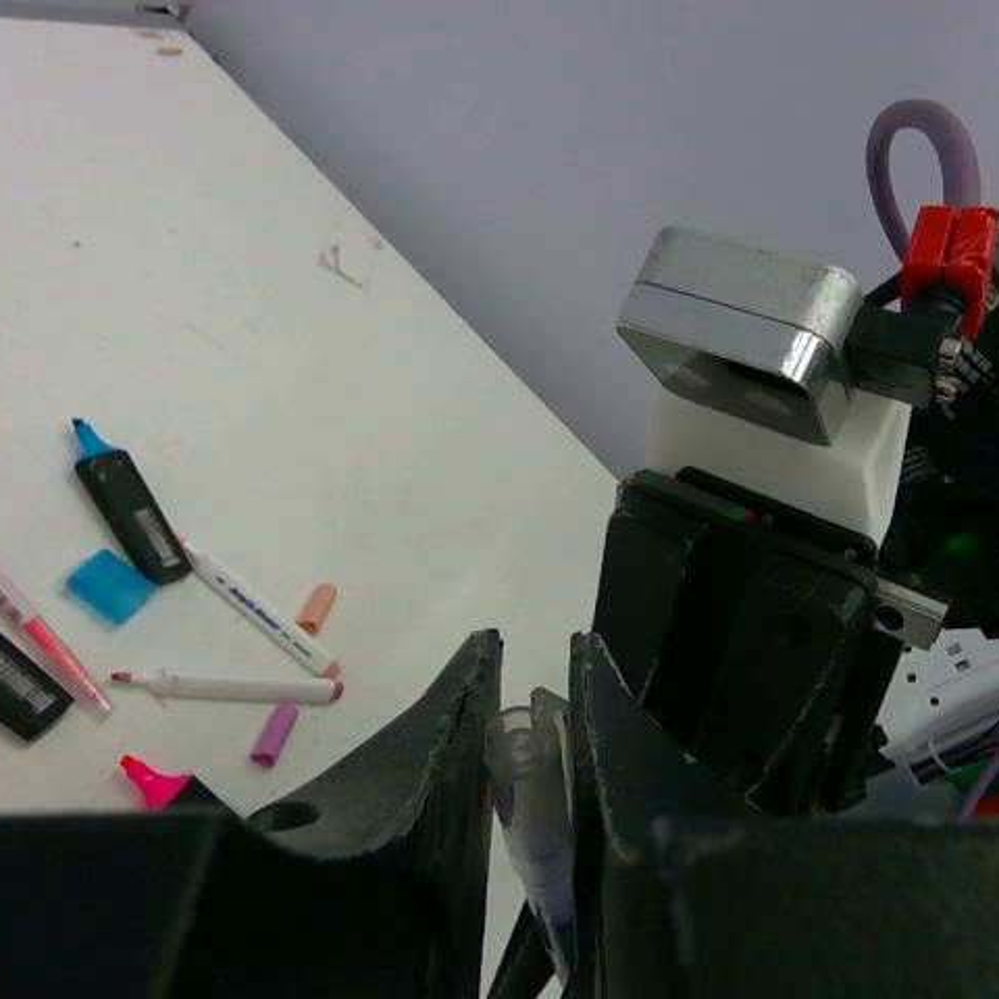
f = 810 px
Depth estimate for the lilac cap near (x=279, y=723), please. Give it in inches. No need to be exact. ~16 inches
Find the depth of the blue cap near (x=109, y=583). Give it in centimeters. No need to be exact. ~38 centimeters
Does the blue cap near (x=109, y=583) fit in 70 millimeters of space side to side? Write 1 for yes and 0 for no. 1
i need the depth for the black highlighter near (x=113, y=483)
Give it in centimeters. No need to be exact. ~40 centimeters
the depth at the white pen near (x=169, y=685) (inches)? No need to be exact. ~15 inches
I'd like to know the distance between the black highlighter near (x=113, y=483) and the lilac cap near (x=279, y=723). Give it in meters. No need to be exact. ~0.15 meters
